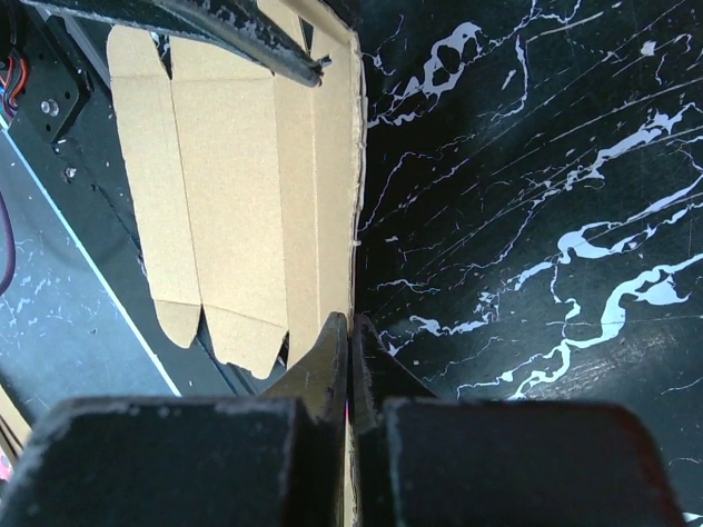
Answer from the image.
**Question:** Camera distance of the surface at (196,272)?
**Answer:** 34.8 cm from the camera.

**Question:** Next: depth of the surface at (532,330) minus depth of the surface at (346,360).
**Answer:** 15.9 cm more distance.

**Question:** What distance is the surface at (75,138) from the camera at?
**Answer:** Depth: 37.9 cm.

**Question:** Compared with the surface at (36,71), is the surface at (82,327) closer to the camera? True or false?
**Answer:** False

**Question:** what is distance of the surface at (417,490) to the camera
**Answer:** The camera is 3.0 cm from the surface at (417,490).

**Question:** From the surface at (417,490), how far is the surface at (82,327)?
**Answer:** Estimated: 48.9 cm.

